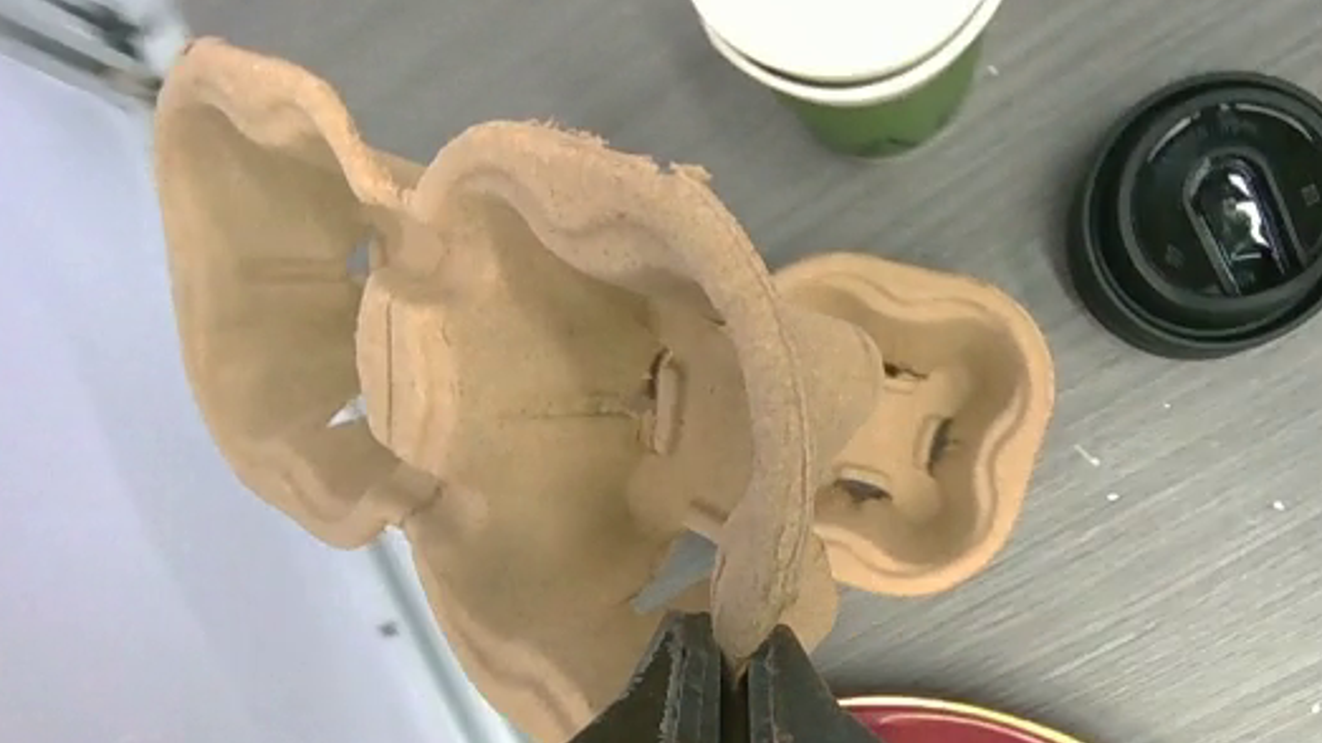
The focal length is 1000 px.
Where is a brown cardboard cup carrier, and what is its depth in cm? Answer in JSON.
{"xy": [549, 385], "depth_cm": 19.2}
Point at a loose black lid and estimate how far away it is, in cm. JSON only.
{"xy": [1219, 208], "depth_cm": 30.7}
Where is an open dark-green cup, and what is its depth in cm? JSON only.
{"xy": [848, 6], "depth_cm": 25.0}
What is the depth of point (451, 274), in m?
0.177
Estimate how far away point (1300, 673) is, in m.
0.349
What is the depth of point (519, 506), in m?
0.196
